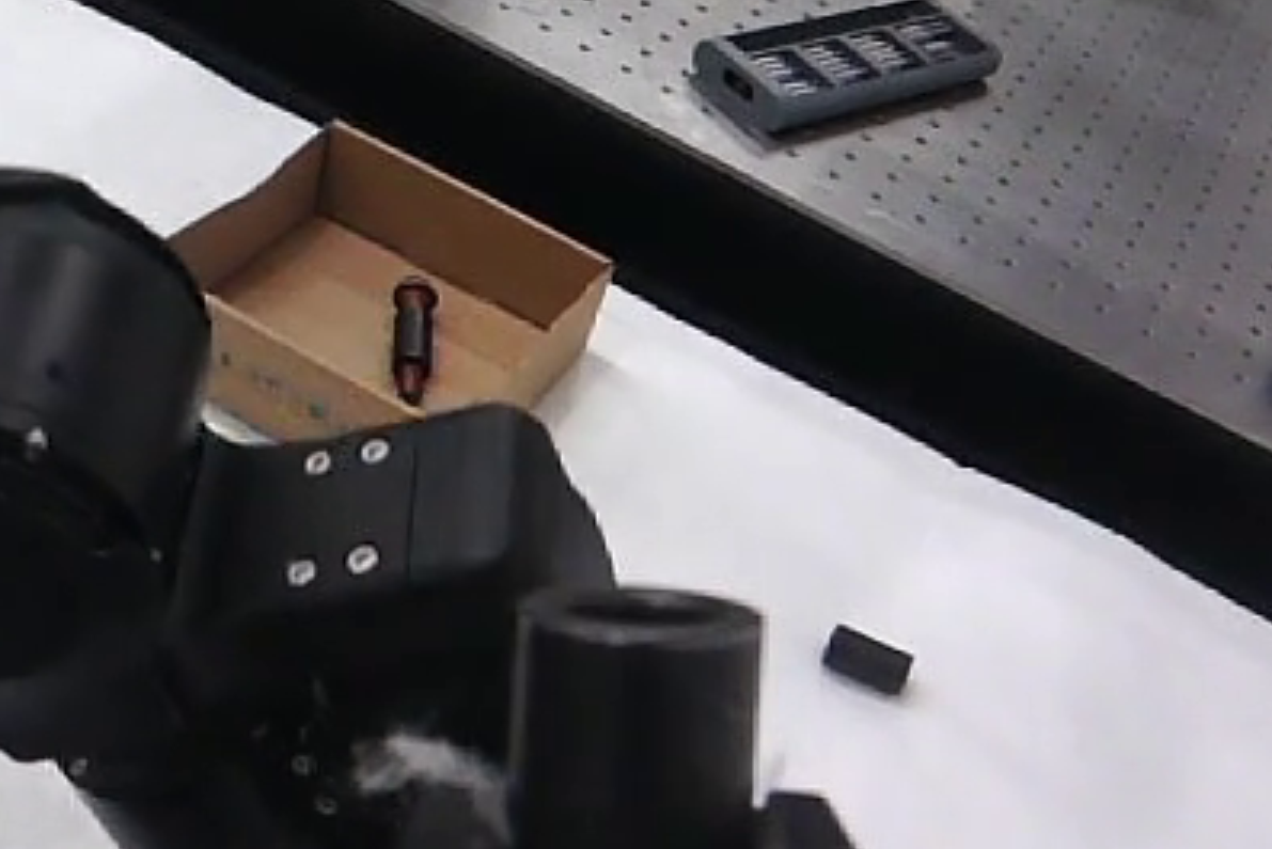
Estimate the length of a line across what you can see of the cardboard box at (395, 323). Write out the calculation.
True size ~ 16.1 cm
Edges: (196, 224), (539, 396)
Size in the image = sqrt((539 - 196)**2 + (396 - 224)**2) = 384 px
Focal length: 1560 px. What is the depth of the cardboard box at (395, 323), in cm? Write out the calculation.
Depth = focal length * true size / size in the image = 1560 * 16.1 / 384 = 65.4 cm
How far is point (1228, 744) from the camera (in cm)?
67.0
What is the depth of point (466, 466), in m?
0.273
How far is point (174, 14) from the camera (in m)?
0.870
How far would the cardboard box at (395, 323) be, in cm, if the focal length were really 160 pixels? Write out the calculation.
Depth = focal length * true size / size in the image = 160 * 16.1 / 384 = 6.7 cm
